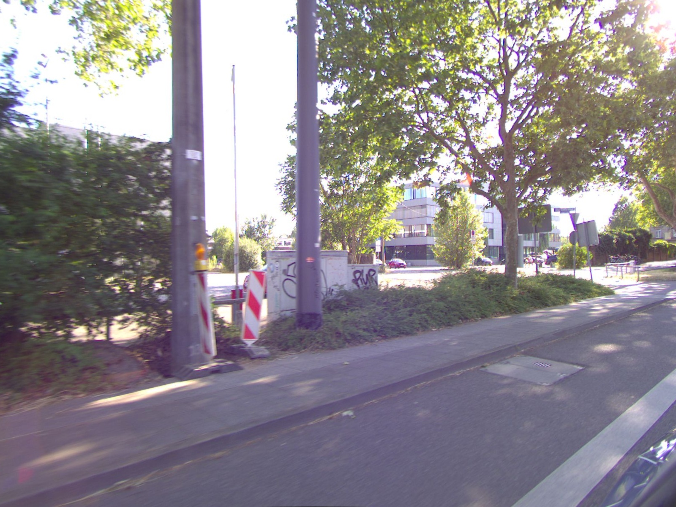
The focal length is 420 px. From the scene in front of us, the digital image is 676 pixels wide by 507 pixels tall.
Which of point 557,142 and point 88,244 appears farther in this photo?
point 557,142

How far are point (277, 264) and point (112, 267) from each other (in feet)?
11.2

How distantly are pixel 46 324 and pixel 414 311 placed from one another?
6332mm

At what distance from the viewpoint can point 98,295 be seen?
5.73m

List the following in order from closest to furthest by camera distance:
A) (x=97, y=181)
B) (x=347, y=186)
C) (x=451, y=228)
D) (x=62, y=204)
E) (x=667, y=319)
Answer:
1. (x=62, y=204)
2. (x=97, y=181)
3. (x=667, y=319)
4. (x=347, y=186)
5. (x=451, y=228)

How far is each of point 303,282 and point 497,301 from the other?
19.6 feet

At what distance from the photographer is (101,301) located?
574 centimetres

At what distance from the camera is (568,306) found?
11.4m

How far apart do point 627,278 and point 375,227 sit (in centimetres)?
1452

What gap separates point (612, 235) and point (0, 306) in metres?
55.5

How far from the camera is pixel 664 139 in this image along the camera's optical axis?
83.1 ft

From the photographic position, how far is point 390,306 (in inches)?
343

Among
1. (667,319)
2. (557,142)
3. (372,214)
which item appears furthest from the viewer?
(372,214)

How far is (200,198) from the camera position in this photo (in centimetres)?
569

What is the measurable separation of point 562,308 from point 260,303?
834 cm

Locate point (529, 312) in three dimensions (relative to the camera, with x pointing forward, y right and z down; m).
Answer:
(10.64, 4.71, 1.38)

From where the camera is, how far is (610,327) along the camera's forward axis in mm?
8479

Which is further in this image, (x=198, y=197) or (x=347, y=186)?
(x=347, y=186)

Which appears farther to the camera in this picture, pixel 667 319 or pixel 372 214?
pixel 372 214

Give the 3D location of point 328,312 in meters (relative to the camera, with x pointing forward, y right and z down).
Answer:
(8.62, -0.21, 1.15)

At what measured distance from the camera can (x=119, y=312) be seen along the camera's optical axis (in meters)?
5.91

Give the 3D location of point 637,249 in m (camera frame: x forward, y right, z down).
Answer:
(58.19, 39.86, -0.60)

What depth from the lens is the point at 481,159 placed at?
12826 millimetres
